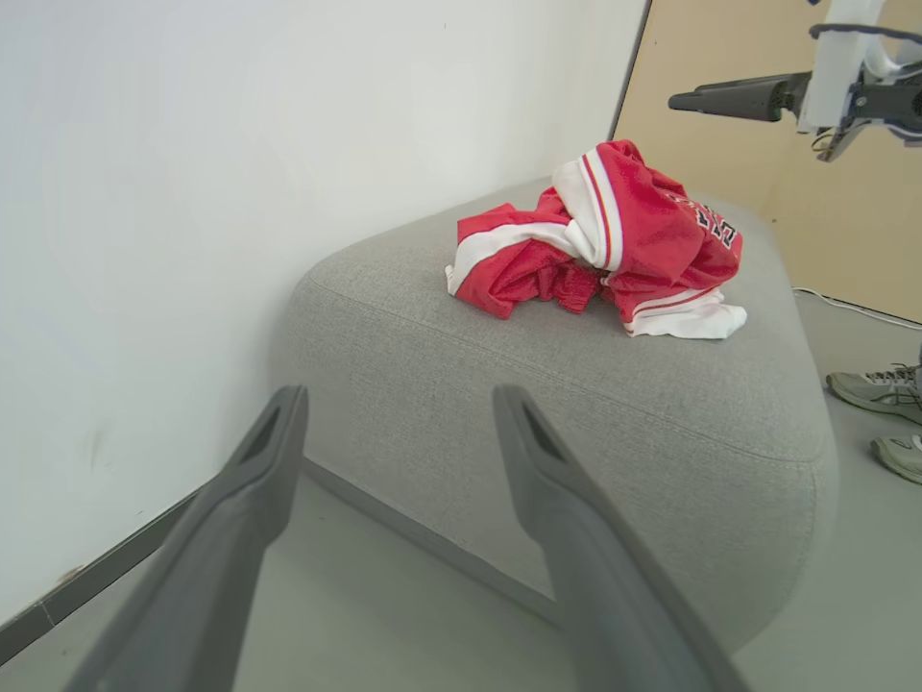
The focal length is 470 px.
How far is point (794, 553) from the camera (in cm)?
33.7
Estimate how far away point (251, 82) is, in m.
0.43
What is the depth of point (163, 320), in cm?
45.1
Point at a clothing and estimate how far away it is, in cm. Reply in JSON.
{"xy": [618, 238], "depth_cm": 36.4}
